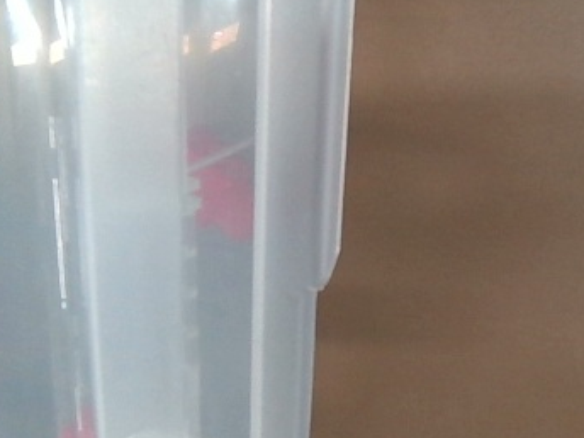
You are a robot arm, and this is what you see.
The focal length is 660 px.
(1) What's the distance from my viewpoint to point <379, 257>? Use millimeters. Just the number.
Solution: 312
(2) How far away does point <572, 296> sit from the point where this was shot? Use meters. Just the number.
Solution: 0.28
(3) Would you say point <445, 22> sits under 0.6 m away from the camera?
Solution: Yes
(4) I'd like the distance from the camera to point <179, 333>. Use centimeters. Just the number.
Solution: 26
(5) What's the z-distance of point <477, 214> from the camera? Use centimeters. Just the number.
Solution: 29
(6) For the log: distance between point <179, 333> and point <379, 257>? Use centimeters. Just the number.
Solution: 10
